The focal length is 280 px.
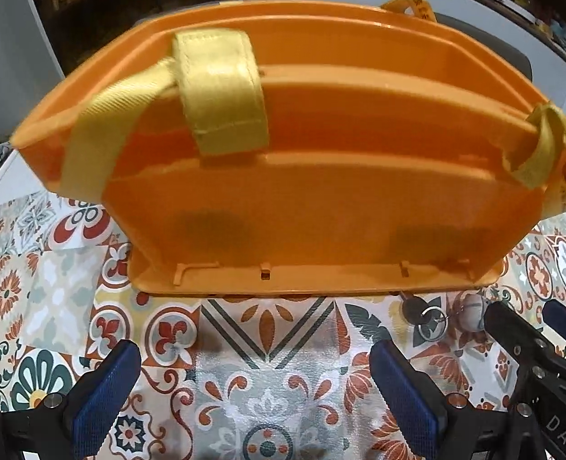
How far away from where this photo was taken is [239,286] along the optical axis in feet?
0.562

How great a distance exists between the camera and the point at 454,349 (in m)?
0.159

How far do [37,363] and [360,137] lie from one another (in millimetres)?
270

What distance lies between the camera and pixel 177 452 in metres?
0.121

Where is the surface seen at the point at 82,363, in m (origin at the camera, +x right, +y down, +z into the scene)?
(-0.147, 0.095, 0.149)

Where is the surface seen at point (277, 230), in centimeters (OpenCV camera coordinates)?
(-0.3, 0.0, 14.0)

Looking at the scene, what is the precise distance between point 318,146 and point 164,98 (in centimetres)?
4.9

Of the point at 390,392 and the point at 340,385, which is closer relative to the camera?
the point at 390,392

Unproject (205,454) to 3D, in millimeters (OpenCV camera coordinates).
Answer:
(-44, 133, 122)

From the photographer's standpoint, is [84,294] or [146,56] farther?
[84,294]

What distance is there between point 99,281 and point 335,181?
7.82 inches

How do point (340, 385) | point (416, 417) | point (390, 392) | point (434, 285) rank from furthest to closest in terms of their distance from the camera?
point (434, 285) > point (340, 385) > point (390, 392) > point (416, 417)

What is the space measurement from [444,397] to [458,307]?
0.455ft

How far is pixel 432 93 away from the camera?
66mm

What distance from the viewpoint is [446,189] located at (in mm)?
103

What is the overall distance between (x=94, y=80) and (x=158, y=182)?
3.48 inches

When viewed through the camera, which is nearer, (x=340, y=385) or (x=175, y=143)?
(x=175, y=143)

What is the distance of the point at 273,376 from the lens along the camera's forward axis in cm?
15.3

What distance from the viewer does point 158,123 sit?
0.236ft

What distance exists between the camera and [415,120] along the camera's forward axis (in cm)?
7.6

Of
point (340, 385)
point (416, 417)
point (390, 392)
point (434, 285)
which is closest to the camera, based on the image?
point (416, 417)

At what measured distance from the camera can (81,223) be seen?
0.226 metres

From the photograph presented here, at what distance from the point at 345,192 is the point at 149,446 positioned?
185 millimetres
